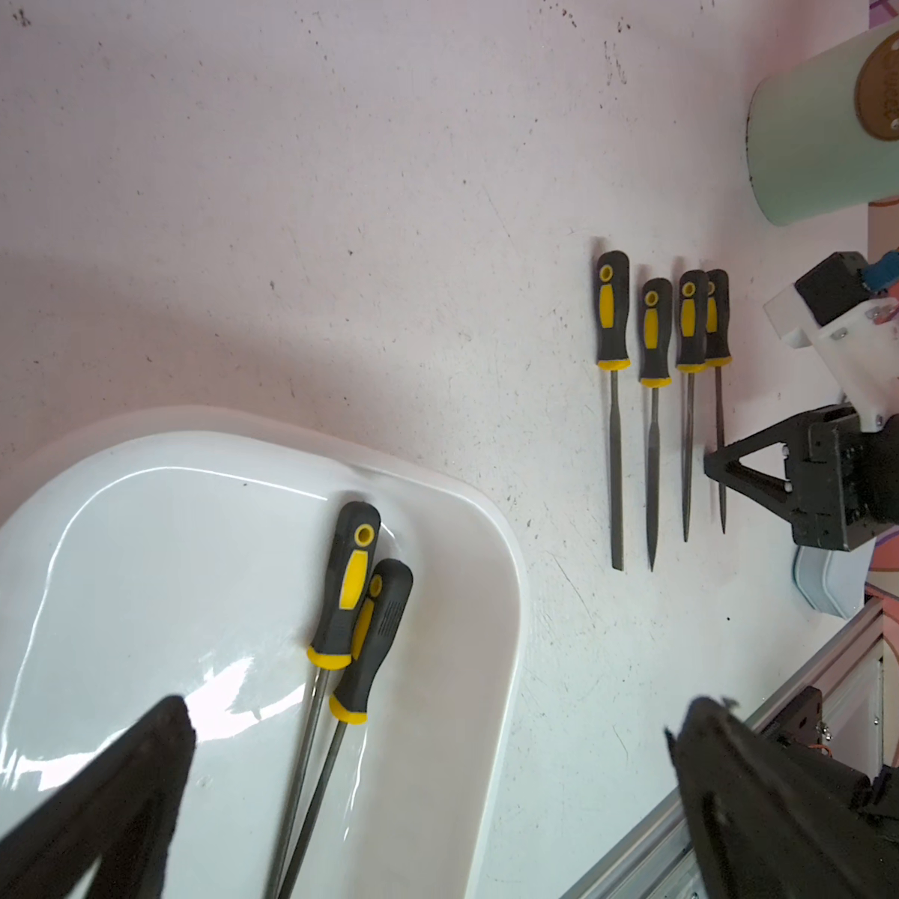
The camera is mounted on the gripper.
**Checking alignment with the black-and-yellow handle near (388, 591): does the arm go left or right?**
left

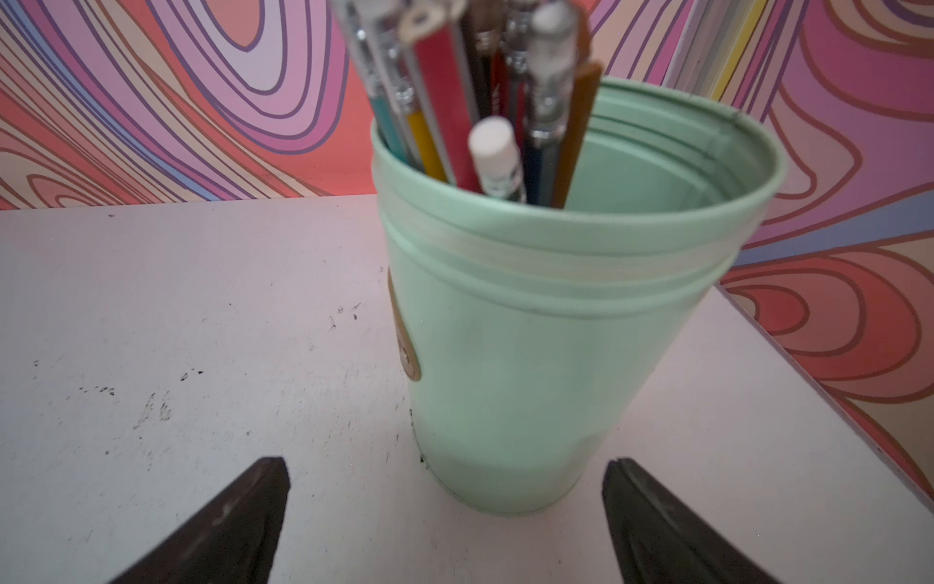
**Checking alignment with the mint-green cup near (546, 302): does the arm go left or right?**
right

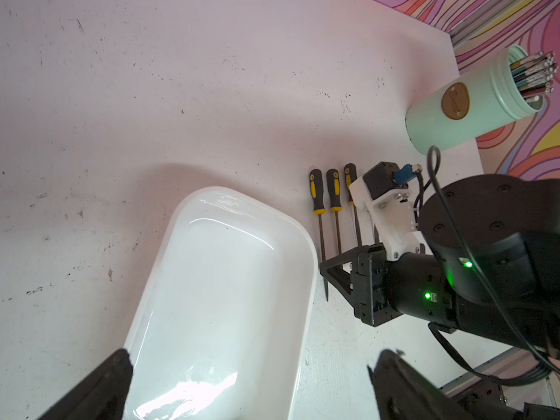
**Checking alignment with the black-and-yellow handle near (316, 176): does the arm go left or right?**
right

